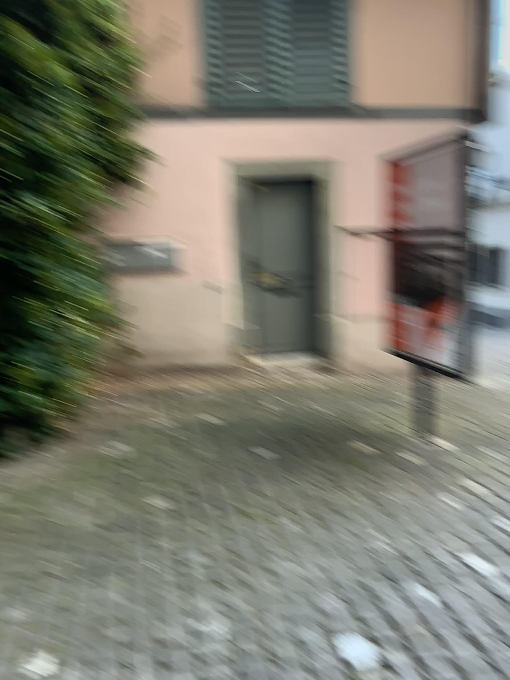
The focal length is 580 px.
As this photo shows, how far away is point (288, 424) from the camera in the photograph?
4.15 metres

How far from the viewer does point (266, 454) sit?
3.54 metres

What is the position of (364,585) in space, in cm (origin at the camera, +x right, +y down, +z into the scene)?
(40, 91, 216)

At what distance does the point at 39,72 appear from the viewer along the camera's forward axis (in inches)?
142

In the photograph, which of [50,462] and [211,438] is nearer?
[50,462]

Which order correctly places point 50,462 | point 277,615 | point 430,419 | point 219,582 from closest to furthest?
point 277,615 < point 219,582 < point 50,462 < point 430,419

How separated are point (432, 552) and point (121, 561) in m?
1.26

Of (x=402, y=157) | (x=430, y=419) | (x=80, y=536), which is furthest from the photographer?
(x=430, y=419)

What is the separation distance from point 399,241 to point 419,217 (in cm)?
22

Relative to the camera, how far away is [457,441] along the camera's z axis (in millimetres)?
3839

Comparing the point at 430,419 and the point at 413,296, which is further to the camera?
the point at 430,419

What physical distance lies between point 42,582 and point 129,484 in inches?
35.6

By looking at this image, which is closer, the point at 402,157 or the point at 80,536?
the point at 80,536

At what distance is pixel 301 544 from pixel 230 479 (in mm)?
779

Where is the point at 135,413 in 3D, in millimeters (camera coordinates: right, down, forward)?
(-899, 552, 4349)

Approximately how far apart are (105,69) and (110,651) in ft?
13.2

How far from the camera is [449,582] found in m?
2.19

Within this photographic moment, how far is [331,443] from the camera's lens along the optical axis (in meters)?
3.76

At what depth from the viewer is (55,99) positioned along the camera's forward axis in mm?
3653

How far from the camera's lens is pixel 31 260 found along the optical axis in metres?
3.58

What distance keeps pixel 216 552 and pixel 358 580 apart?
581 mm

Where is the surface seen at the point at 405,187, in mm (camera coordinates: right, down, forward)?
(947, -963, 3639)

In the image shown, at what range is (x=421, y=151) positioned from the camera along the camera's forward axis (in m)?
3.49
